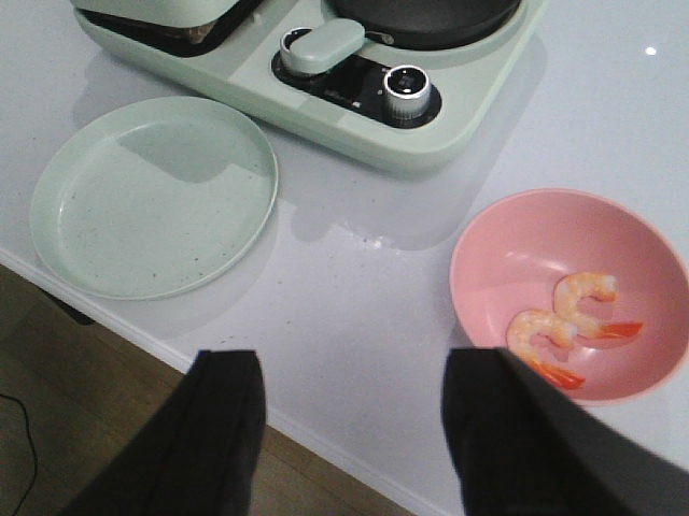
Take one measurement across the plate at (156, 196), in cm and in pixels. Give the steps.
Physical span ≈ 18.4 cm
Edge pixels: (34, 239), (275, 159)
Apparent span = √((275 − 34)² + (239 − 159)²) = 254 px
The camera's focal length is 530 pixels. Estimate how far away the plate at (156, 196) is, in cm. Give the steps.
Distance = focal length × physical span / apparent span = 530 × 18.4 / 254 = 38.4 cm
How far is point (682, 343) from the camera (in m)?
0.288
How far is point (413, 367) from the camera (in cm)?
34.6
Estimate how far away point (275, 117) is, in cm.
40.4
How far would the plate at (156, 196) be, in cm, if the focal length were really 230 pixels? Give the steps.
Distance = focal length × physical span / apparent span = 230 × 18.4 / 254 = 16.7 cm
